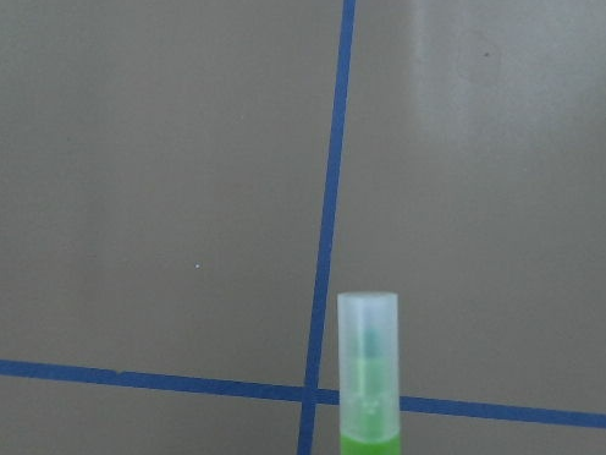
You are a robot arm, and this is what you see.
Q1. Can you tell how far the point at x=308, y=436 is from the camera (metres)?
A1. Approx. 0.401 m.

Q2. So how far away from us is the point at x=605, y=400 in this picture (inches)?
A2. Approx. 16.4 in.

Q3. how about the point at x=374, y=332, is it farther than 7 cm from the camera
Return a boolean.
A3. True

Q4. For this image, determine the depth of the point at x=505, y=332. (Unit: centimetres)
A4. Approx. 42.3 cm.

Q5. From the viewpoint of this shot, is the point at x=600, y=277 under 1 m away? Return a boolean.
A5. True

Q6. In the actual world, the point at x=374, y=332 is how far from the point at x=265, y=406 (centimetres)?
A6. Approx. 26.5 cm.

